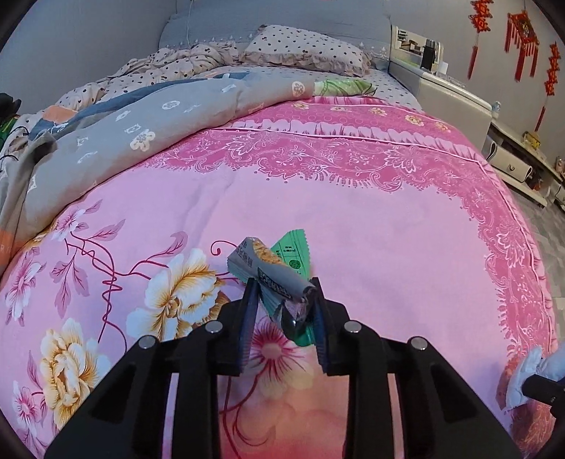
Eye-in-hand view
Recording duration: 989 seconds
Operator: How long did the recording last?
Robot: The recording lasted 989 seconds.
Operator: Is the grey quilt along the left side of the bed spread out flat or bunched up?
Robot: It is bunched up into a long roll.
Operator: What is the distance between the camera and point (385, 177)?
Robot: 0.26 metres
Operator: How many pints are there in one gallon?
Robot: There are eight pints in one gallon.
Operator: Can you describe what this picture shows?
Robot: A black gripper holds a crumpled grey and green scrap over a bed with a pink floral cover, with a bunched quilt, a pillow and red hanging decorations further back.
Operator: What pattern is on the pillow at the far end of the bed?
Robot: The pillow has small dark spots on a pale background.
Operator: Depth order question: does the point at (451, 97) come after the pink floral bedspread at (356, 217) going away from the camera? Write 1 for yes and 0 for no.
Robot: 1
